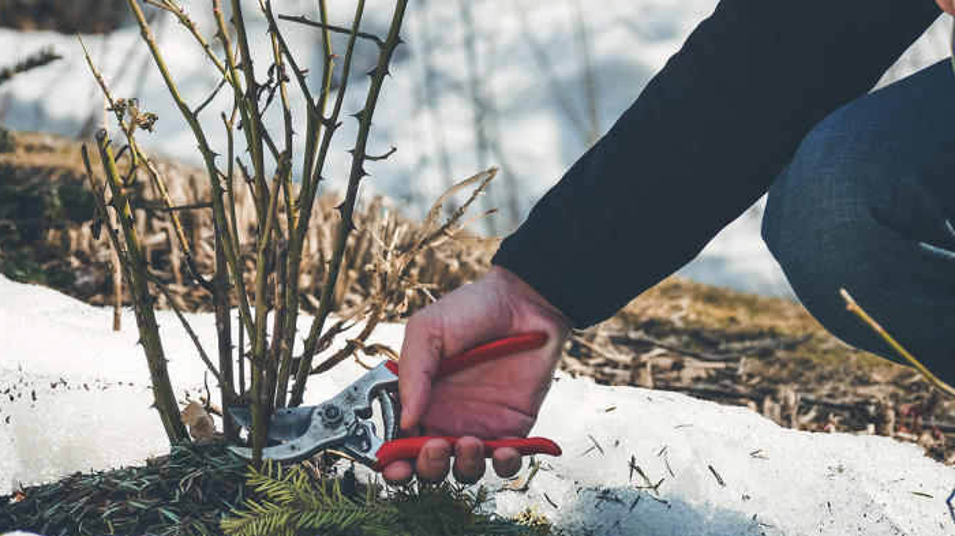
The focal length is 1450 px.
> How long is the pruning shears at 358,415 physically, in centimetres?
approx. 20.2 cm
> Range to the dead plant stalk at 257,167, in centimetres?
approx. 84.8 cm
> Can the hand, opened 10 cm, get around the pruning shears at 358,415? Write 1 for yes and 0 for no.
1
